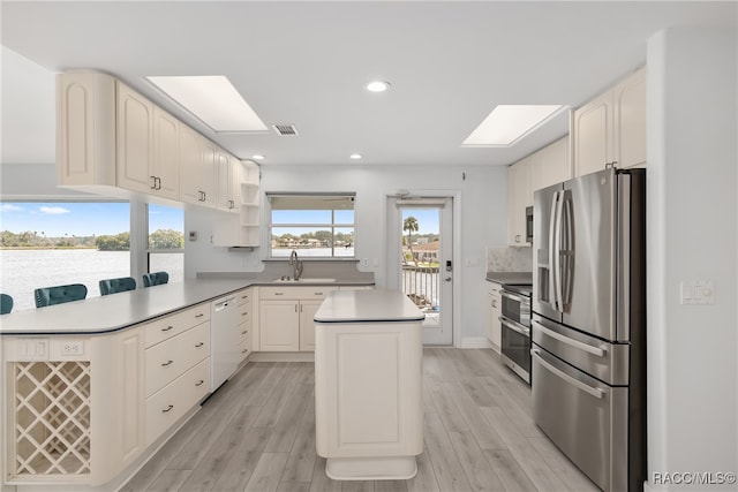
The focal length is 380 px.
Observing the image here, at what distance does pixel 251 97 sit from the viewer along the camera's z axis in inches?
112

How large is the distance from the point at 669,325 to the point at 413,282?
11.6 ft

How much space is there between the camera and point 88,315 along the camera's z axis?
2.37 meters

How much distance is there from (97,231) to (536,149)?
5954 mm

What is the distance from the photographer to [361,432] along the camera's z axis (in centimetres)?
224

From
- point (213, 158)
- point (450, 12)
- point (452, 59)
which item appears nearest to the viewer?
point (450, 12)

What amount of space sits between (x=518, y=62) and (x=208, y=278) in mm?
4370

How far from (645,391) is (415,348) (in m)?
1.21

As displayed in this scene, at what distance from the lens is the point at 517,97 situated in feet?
9.31

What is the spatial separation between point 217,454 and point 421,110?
9.48ft

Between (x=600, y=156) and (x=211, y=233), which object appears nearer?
(x=600, y=156)

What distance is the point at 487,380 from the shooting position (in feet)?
12.7

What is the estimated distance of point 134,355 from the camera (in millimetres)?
2232

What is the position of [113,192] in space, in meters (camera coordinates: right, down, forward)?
(-1.84, -0.38, 2.78)

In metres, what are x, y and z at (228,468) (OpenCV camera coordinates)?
(-0.85, 1.36, 2.34)

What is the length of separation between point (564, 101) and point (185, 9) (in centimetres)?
256

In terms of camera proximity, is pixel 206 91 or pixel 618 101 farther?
pixel 206 91

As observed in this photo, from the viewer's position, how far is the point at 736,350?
1936mm

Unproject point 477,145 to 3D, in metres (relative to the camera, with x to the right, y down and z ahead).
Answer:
(1.20, -1.10, 4.23)

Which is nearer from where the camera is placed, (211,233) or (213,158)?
(213,158)

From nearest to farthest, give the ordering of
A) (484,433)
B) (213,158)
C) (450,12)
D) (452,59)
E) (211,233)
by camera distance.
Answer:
(450,12) < (452,59) < (484,433) < (213,158) < (211,233)

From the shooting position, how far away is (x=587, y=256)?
2.18 meters

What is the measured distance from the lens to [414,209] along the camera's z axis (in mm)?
5281
